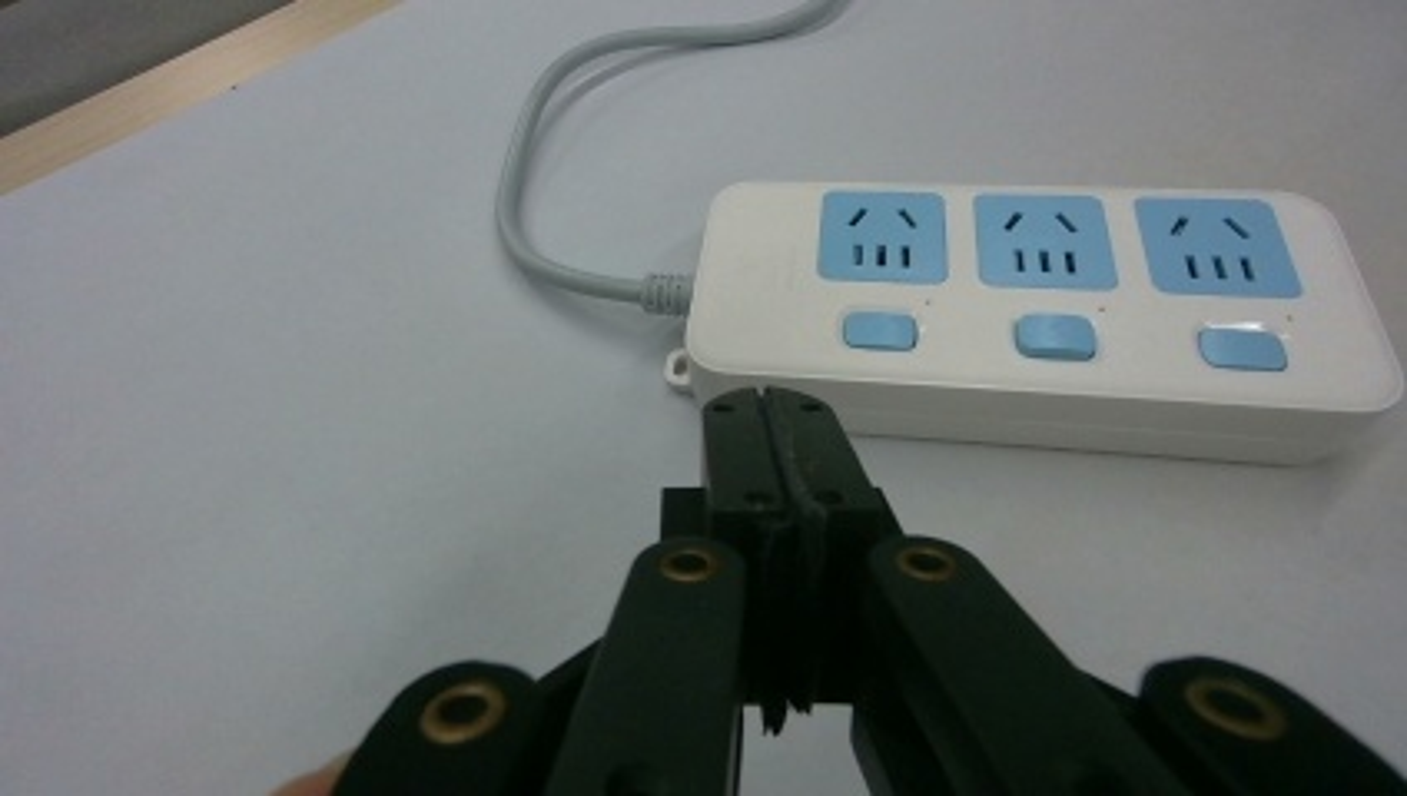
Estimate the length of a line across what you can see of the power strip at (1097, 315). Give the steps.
Actual span ≈ 17.0 cm
Opposite edges: (693, 289), (1385, 335)
Span in pixels = √((1385 - 693)² + (335 - 289)²) = 694 px
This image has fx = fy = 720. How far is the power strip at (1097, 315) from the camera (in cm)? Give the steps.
Depth = focal length · actual span / span in pixels = 720 · 17.0 / 694 = 17.6 cm
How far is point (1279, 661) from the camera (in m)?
0.163
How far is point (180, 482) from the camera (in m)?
0.217
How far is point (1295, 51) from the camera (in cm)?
27.0
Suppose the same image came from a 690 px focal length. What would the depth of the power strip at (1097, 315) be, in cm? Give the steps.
Depth = focal length · actual span / span in pixels = 690 · 17.0 / 694 = 16.9 cm
